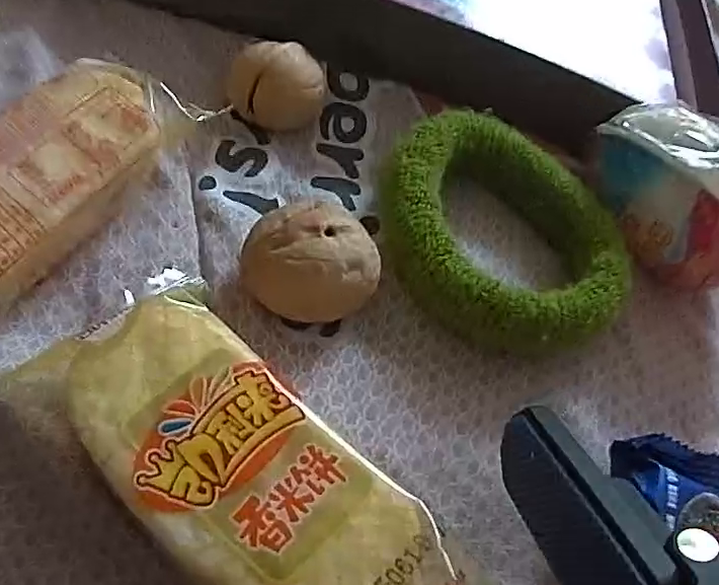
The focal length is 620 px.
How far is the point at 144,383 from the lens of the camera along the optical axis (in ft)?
0.37

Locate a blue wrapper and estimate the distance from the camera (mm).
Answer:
[698, 500], 128 mm

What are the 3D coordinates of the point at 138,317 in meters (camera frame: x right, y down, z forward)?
(-0.044, 0.005, 0.118)

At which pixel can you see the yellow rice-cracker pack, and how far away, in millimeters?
(254, 480), 108 millimeters

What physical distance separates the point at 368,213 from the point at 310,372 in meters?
0.06

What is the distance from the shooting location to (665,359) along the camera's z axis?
0.575 feet

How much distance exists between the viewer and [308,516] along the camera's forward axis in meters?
0.11

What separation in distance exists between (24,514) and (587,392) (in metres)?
0.14

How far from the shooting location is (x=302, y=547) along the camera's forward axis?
0.337 feet

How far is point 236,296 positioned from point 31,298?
0.05m

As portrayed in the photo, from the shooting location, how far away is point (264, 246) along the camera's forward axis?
147 mm

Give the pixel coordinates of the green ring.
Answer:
[500, 236]

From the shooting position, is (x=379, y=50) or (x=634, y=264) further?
(x=379, y=50)

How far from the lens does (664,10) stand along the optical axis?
0.955 feet

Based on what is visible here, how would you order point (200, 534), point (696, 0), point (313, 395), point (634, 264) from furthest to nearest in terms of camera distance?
point (696, 0) > point (634, 264) > point (313, 395) > point (200, 534)

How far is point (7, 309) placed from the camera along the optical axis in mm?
135

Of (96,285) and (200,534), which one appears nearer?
(200,534)

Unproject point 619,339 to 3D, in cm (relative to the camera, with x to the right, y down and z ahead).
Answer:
(7.8, 1.5, 17.4)

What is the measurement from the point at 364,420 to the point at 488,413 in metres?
0.03

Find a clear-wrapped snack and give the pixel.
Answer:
(688, 196)

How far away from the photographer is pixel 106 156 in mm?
146
